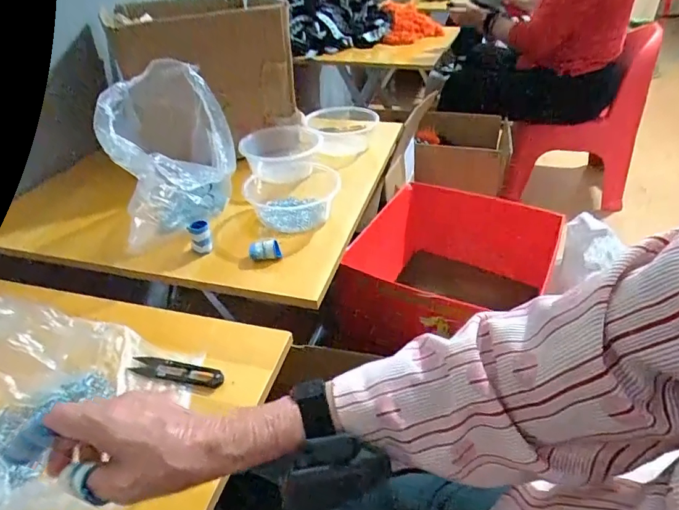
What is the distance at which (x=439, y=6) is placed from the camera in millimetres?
1905

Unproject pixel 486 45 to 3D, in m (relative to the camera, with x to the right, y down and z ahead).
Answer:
(0.531, -0.758, 1.661)

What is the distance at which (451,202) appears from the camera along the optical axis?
3.500 ft

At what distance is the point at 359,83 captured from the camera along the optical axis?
1.734 m

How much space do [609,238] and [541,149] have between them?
73.9 cm

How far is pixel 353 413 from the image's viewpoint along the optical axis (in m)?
0.307

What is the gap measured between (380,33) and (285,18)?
2.854 ft

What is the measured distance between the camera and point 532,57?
150.6 cm

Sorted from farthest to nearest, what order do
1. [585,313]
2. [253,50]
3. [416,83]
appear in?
[416,83] → [253,50] → [585,313]

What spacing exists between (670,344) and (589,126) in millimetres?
1433

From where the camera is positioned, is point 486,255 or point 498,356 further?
point 486,255

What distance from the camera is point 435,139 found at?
140.3cm

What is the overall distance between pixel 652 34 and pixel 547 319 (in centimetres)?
157.6

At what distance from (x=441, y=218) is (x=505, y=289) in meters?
0.224

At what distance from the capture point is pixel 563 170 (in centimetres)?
186.8

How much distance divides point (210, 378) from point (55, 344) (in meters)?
0.148

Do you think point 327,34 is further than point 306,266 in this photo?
Yes

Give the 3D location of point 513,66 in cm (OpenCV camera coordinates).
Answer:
(70.8, -76.6, 186.6)

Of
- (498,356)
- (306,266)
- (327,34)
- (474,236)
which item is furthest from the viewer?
(327,34)

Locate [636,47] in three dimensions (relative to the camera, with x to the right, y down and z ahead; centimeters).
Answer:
(90.9, -63.3, 140.4)

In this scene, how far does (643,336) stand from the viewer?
8.80 inches

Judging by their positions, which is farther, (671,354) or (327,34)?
(327,34)

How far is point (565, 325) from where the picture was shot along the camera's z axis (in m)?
0.258
